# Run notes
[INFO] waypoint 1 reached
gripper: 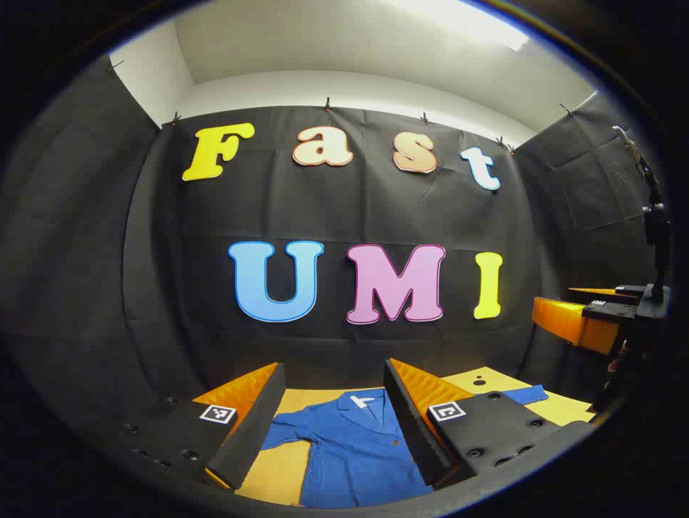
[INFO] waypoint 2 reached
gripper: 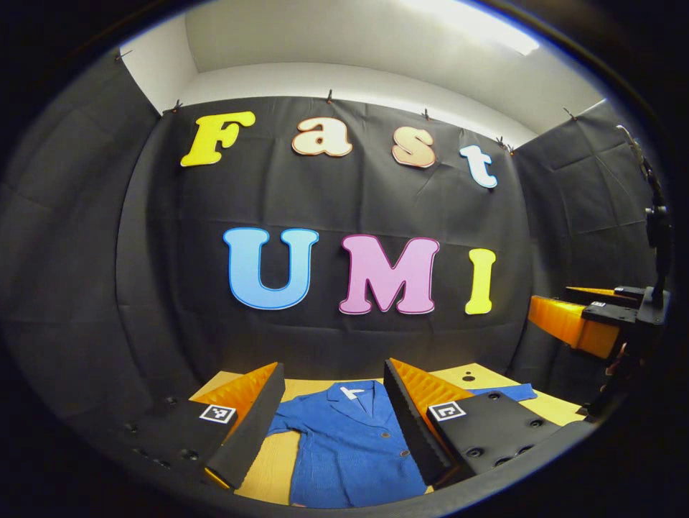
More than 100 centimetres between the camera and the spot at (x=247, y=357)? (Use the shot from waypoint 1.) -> No.
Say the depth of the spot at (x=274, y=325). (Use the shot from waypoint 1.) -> 75.3 centimetres.
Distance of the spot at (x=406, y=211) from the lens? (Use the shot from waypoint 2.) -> 81.3 centimetres.
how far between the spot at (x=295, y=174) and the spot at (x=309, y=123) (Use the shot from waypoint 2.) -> 29.5 centimetres.
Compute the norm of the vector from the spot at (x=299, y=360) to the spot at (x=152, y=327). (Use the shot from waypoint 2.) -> 63.1 centimetres.
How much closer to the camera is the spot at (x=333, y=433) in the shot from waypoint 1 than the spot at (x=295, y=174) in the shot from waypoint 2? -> 32.7 centimetres.
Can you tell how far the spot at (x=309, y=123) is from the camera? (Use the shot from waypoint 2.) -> 79.1 centimetres.
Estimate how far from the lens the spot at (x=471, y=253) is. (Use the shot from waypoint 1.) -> 81.5 centimetres.
